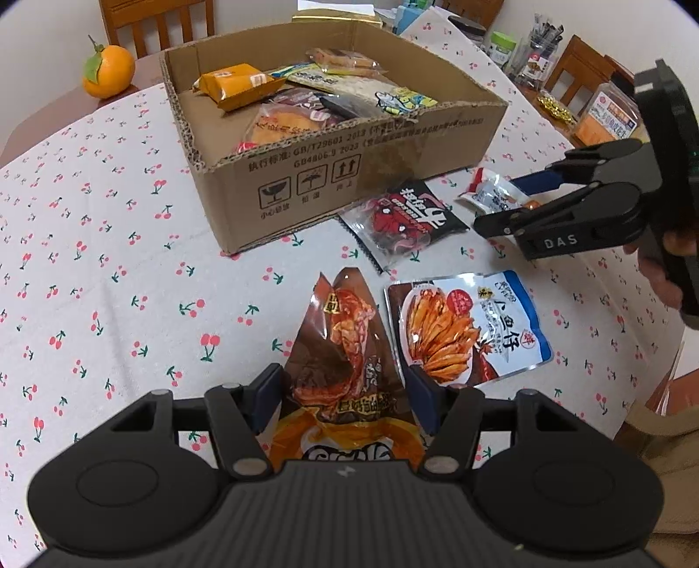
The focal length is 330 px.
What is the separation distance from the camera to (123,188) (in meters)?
0.225

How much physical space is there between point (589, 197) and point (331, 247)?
172mm

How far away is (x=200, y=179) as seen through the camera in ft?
0.462

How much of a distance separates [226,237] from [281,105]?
0.136 m

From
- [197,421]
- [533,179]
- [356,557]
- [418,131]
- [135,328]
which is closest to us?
[356,557]

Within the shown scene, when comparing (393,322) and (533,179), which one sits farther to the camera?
(533,179)

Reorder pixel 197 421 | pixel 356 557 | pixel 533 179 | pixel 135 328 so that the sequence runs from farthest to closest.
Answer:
1. pixel 533 179
2. pixel 135 328
3. pixel 197 421
4. pixel 356 557

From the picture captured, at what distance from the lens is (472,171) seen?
0.282 m

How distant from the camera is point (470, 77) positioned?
237mm

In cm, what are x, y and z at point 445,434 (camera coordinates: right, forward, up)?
(2.4, 7.2, -3.4)

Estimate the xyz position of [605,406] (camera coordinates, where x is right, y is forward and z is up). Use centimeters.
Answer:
(20.6, 18.5, -8.9)

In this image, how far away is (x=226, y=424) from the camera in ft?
0.246

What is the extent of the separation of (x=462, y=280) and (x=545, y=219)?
71mm

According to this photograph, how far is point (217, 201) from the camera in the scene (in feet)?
0.511

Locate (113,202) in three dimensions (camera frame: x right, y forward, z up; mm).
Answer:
(-198, 217, 78)

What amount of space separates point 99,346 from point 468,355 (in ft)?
0.775

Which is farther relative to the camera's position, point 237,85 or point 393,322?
point 237,85

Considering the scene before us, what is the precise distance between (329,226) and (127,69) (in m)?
0.386

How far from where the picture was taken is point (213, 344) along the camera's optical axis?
17.8 centimetres

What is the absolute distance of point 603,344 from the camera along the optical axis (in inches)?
8.29

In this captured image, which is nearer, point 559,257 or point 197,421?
point 197,421

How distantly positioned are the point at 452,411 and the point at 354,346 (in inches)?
2.80

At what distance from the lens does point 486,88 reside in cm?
22.9
